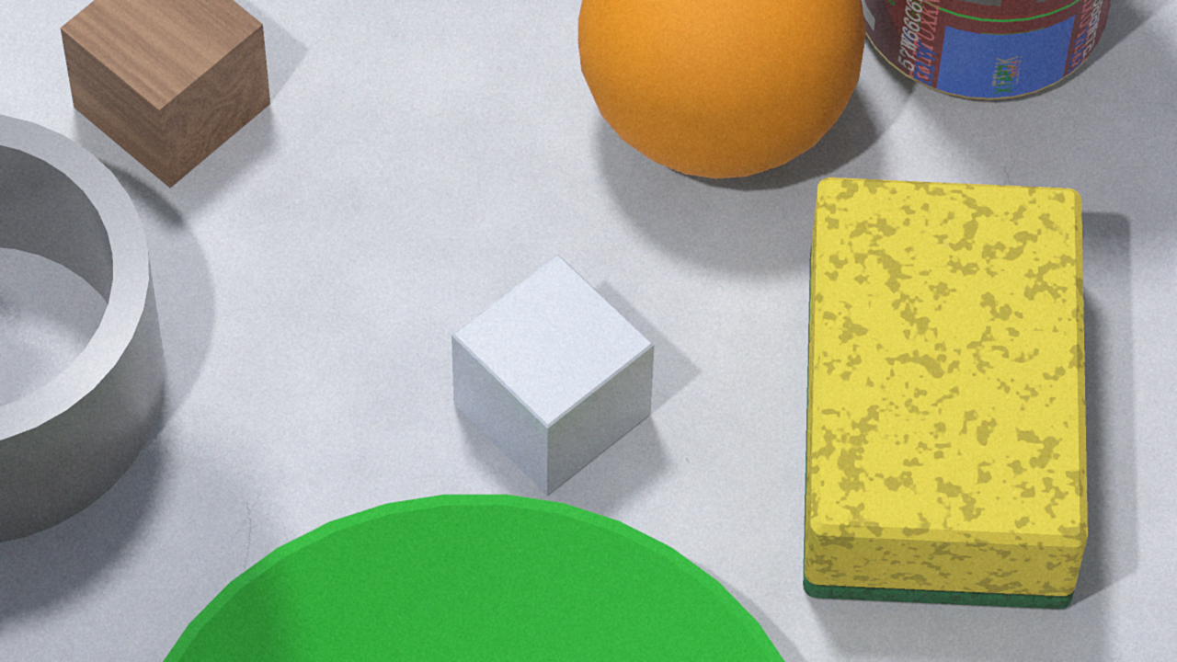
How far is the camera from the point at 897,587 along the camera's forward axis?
97.5 centimetres

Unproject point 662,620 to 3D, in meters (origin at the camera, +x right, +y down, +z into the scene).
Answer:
(0.017, 0.067, 0.961)

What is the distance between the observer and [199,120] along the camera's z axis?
1029 millimetres

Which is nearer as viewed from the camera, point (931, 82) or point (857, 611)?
point (857, 611)

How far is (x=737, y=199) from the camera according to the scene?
3.412 feet

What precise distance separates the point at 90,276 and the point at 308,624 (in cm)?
11.6

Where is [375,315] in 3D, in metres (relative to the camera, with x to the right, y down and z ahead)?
(-0.053, -0.004, 1.021)

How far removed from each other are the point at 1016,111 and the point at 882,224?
0.08 meters

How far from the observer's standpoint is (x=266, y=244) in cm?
103.2

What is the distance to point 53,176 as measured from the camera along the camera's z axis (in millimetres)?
990

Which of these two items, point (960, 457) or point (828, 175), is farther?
point (828, 175)

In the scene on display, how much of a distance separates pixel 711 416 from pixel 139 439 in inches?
5.46

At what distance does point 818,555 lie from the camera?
96.3 cm

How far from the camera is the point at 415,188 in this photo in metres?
1.04

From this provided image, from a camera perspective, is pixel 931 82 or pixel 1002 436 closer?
pixel 1002 436

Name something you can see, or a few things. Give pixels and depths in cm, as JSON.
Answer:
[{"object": "cube", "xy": [552, 373], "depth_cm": 97.4}]

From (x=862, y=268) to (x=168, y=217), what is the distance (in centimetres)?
17.7

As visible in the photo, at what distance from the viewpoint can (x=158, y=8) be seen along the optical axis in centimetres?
102.5
